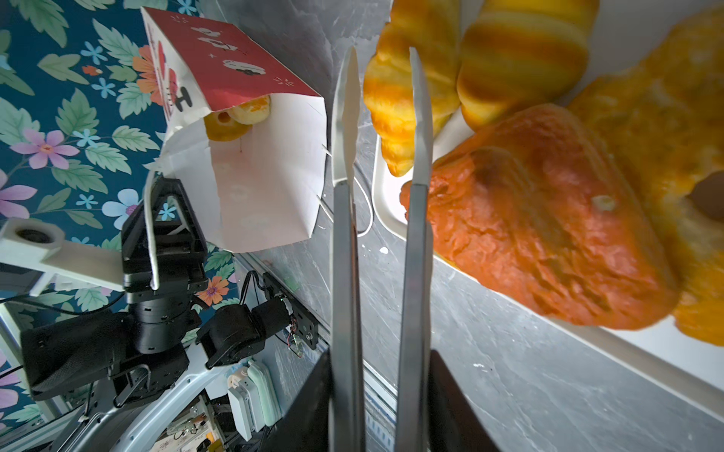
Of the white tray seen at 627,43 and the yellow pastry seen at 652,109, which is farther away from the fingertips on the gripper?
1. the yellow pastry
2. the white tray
2.
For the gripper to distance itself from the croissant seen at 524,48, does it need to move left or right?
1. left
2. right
1.
